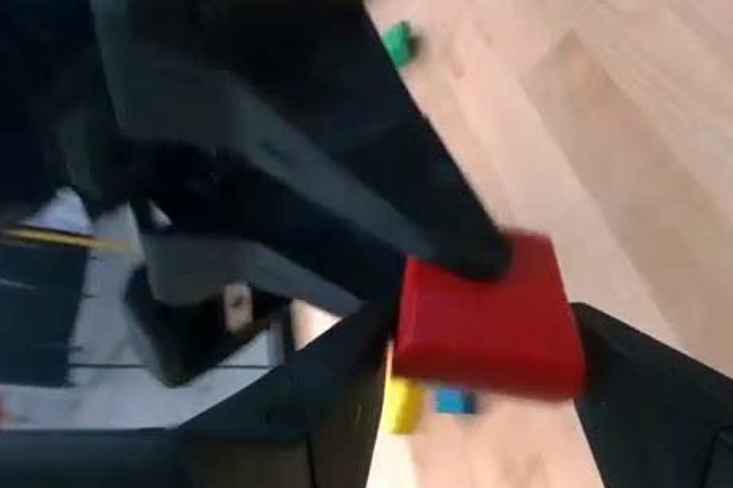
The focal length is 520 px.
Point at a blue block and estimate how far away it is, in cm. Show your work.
Pixel: (456, 407)
Edge pixels: (435, 401), (475, 401)
Size in the image = 475 - 435 = 40 px
True size ≈ 2.5 cm
Distance from the camera = focal length × true size / size in the image = 520 × 2.5 / 40 = 32.5 cm
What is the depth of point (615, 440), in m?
0.087
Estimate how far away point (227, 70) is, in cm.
9.2
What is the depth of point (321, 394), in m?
0.065
